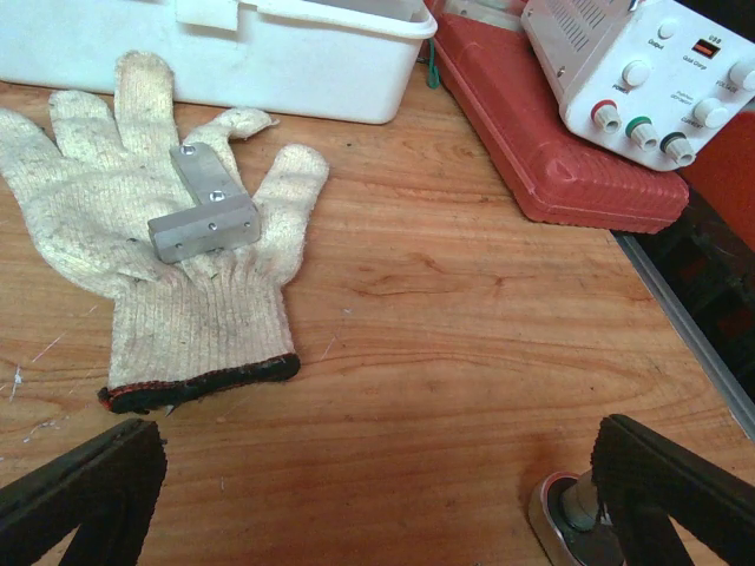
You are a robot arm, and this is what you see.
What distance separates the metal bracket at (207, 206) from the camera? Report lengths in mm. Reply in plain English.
About 204 mm.
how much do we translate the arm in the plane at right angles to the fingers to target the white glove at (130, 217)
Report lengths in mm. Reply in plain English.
Needs 115 mm to the left and 4 mm up to point at the white glove at (130, 217).
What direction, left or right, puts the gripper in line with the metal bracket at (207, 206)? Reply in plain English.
Left, judging by the image.
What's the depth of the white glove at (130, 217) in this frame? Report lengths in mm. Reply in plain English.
Estimated at 208 mm.
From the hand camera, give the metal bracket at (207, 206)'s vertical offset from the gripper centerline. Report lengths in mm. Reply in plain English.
Jog 10 mm up.
